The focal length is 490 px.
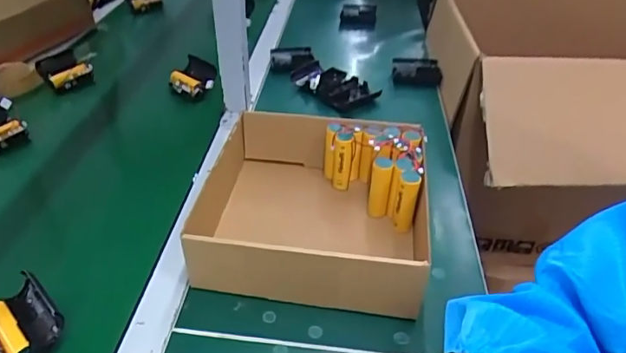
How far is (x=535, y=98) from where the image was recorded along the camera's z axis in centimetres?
65.1

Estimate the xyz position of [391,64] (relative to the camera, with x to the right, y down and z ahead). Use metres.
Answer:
(0.137, -0.199, 0.900)

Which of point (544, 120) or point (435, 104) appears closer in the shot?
point (544, 120)

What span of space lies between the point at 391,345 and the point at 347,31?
0.851 m

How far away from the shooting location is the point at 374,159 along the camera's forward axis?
55.7cm

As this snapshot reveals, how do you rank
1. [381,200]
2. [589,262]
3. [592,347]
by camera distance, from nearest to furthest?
[592,347], [589,262], [381,200]

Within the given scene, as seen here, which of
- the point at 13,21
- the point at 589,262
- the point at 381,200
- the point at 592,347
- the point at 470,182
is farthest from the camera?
the point at 13,21

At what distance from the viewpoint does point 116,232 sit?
129.7 cm

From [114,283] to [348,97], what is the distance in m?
0.914

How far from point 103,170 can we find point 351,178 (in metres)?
0.846

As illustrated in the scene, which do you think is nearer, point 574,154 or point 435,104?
point 574,154

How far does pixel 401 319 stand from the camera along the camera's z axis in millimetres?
466

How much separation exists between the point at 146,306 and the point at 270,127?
27.7cm

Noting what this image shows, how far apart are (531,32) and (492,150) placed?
497 millimetres

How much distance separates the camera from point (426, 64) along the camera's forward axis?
2.955ft

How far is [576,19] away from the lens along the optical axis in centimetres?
105.9

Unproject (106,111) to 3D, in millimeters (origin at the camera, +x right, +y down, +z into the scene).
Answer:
(-517, -162, 1183)

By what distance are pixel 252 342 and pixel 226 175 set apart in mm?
191

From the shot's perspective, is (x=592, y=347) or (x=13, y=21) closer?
(x=592, y=347)

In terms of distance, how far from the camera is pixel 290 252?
0.436m

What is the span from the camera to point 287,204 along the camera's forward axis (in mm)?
623

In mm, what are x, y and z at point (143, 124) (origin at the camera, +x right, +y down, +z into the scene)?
(-441, -135, 1240)

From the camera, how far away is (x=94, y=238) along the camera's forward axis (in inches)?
49.88
